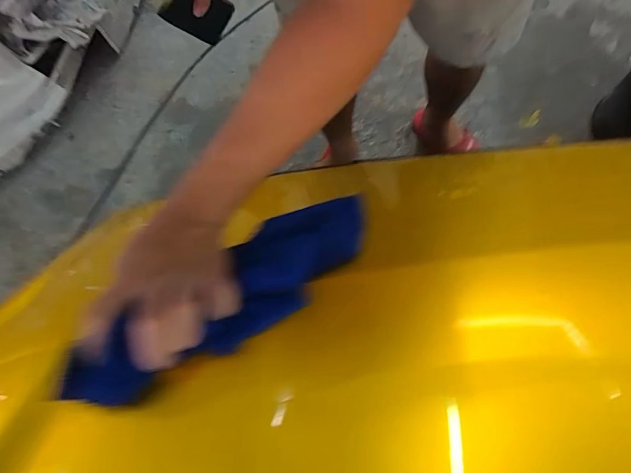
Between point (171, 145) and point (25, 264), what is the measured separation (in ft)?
1.679

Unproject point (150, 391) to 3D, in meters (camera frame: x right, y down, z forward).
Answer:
(-0.120, 0.113, 0.292)

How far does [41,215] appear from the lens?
1.155 meters

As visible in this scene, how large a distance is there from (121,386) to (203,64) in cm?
121.2

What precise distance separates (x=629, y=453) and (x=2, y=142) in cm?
172.4

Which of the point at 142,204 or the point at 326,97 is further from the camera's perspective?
the point at 142,204

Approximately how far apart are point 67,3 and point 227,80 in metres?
0.460

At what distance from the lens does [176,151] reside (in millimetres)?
1210

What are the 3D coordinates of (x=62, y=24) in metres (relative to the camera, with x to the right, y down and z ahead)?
(-0.693, -0.582, 1.095)

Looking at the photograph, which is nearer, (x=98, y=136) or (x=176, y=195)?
(x=176, y=195)

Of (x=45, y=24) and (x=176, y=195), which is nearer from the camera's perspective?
(x=176, y=195)

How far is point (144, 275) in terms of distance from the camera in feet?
1.043

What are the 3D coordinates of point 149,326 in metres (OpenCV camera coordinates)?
(-0.119, 0.065, 0.287)

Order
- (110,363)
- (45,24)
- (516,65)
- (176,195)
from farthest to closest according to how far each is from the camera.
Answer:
(516,65) → (45,24) → (176,195) → (110,363)

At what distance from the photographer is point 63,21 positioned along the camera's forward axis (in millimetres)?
1128

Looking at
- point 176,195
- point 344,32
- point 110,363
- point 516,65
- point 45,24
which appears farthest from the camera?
point 516,65

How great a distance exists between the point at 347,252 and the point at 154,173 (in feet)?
3.168

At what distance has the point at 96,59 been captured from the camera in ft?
4.130

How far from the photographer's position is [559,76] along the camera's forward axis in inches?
49.32

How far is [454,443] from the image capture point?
2.473 feet

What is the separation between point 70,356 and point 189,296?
10.2 centimetres

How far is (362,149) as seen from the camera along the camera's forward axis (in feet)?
3.977

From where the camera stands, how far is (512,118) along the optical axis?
1.206 metres
